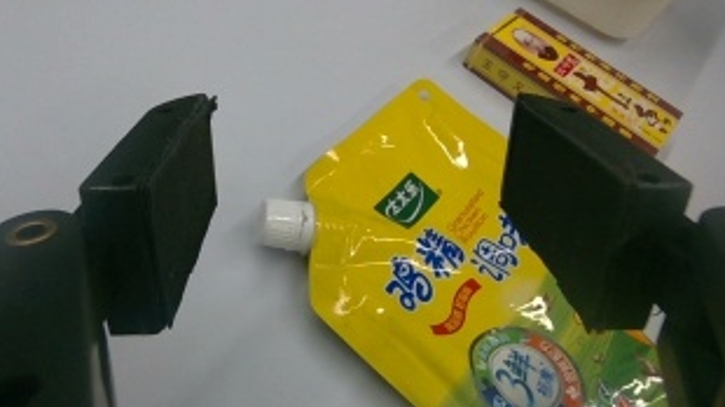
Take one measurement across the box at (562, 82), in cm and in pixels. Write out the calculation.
Real span ≈ 11.8 cm
Opposite edges: (486, 33), (660, 146)
Apparent span = sqrt((660 - 486)^2 + (146 - 33)^2) = 207 px
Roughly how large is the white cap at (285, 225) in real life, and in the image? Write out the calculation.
Real span ≈ 2.1 cm
Opposite edges: (263, 223), (314, 229)
Apparent span = sqrt((314 - 263)^2 + (229 - 223)^2) = 51 px
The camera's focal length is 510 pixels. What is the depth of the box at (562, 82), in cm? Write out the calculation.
Depth = focal length * real span / apparent span = 510 * 11.8 / 207 = 29.1 cm
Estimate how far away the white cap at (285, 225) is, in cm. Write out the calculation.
Depth = focal length * real span / apparent span = 510 * 2.1 / 51 = 21.0 cm
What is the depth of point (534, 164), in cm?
8.1
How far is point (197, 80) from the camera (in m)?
0.275
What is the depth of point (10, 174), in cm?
21.8
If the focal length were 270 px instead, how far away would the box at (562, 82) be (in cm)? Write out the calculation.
Depth = focal length * real span / apparent span = 270 * 11.8 / 207 = 15.4 cm
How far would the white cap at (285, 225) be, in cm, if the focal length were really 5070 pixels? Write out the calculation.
Depth = focal length * real span / apparent span = 5070 * 2.1 / 51 = 208.8 cm
